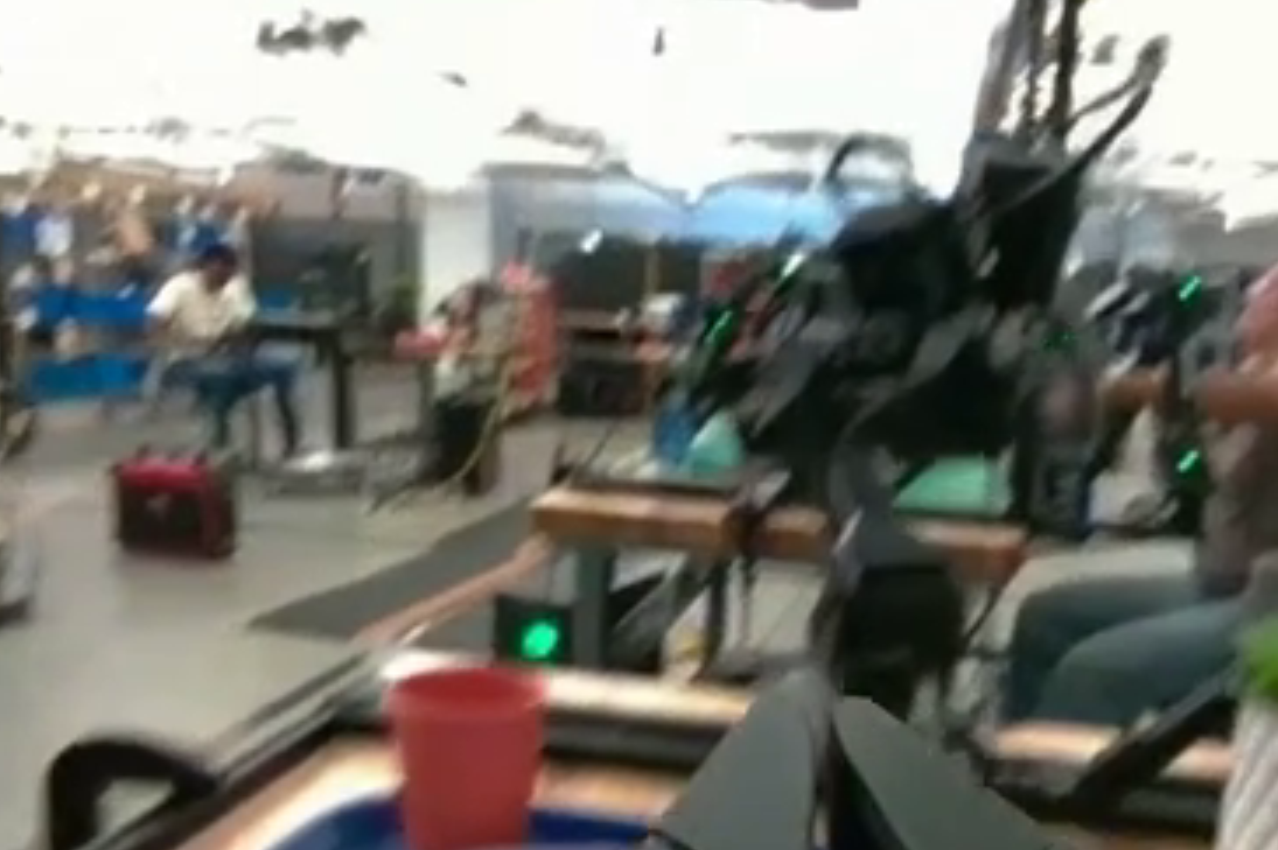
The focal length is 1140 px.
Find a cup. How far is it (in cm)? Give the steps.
Position in the image: (463, 708)
Opposite edges: (462, 670), (484, 846)
Apparent size = sqrt((484 - 462)**2 + (846 - 670)**2) = 177 px
True size ~ 9.0 cm
Depth = focal length * true size / apparent size = 1140 * 9.0 / 177 = 58.0 cm
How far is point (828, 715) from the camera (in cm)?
10.1
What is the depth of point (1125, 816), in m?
0.699
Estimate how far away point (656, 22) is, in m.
4.951
